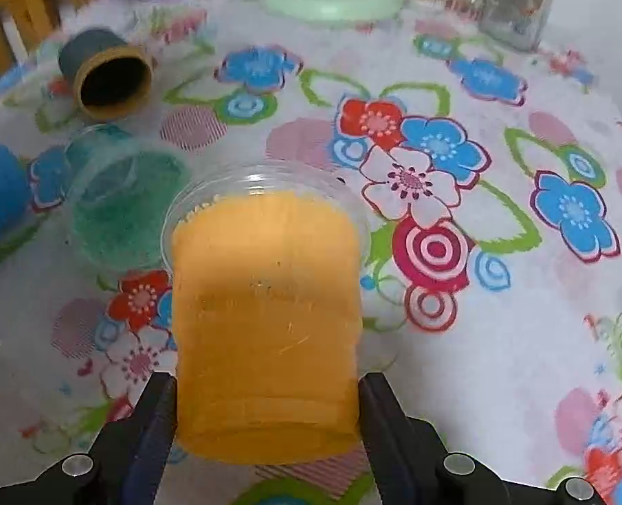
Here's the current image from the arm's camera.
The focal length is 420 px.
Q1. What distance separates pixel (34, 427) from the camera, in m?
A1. 0.166m

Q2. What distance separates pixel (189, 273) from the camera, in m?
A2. 0.124m

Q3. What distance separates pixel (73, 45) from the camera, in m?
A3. 0.302m

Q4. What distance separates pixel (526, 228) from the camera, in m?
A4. 0.254m

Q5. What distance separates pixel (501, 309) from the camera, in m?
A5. 0.218m

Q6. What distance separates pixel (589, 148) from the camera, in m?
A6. 0.318m

